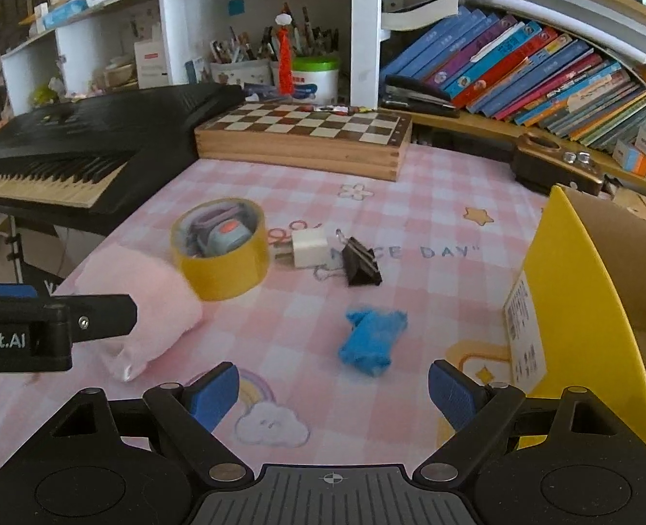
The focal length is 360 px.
1. Estimate how far from the lens the pink checked tablecloth seen at [430, 216] is. In metres, please. Roughly is fine.
Approx. 0.37m.
2. Which is further into the scene, the small grey gadget seen at [230, 235] or the open yellow box seen at [580, 294]?
The small grey gadget.
3. Report the point-to-point distance between the small grey gadget seen at [230, 235] and the black binder clip seen at [360, 262]. In metres, please. Roughly is fine.
Approx. 0.11m.
